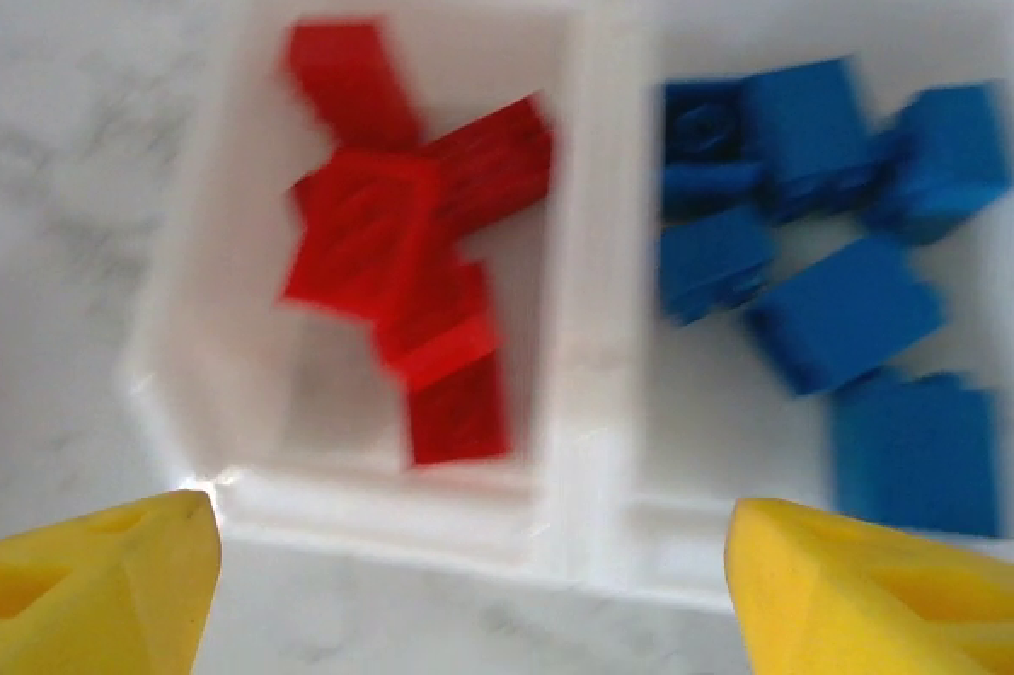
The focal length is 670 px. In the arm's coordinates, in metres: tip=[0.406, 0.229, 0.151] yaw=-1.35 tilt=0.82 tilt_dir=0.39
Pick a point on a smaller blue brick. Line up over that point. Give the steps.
Smaller blue brick: at (713, 258)
Where the gripper would land: (534, 531)
Error right in the picture: about 0.055 m
Error up in the picture: about 0.077 m
Picture right, in the arm's axes = (cos(yaw), sin(yaw)) = (cos(-1.35), sin(-1.35)) = (0.219, -0.976)
Picture up, in the arm's axes = (-sin(yaw), cos(yaw)) = (0.976, 0.219)
Move = error right * picture right + error up * picture up = 0.055 * (0.219, -0.976) + 0.077 * (0.976, 0.219) = (0.087, -0.037) m
Target = tip + move = (0.406, 0.229) + (0.087, -0.037) = (0.493, 0.192) m
Distance to move = sqrt(0.087^2 + (-0.037)^2) = 0.095 m
Already lined up (within 0.02 m)? 0.095 >= 0.02, so no
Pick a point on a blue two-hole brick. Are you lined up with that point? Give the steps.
Blue two-hole brick: at (943, 171)
Where the gripper would land: (534, 531)
Error right in the picture: about 0.116 m
Error up in the picture: about 0.093 m
Picture right, in the arm's axes = (cos(yaw), sin(yaw)) = (cos(-1.35), sin(-1.35)) = (0.219, -0.976)
Picture up, in the arm's axes = (-sin(yaw), cos(yaw)) = (0.976, 0.219)
Move = error right * picture right + error up * picture up = 0.116 * (0.219, -0.976) + 0.093 * (0.976, 0.219) = (0.116, -0.093) m
Target = tip + move = (0.406, 0.229) + (0.116, -0.093) = (0.522, 0.136) m
Distance to move = sqrt(0.116^2 + (-0.093)^2) = 0.149 m
Lined up (within 0.02 m)? 0.149 >= 0.02, so no
